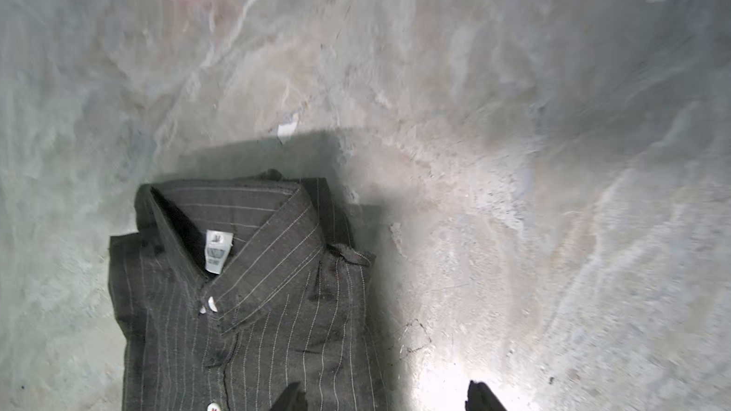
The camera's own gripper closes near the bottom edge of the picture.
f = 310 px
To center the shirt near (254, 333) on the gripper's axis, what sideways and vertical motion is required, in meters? 0.085 m left, 0.072 m down
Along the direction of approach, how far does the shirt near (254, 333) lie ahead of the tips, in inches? 3.8 in
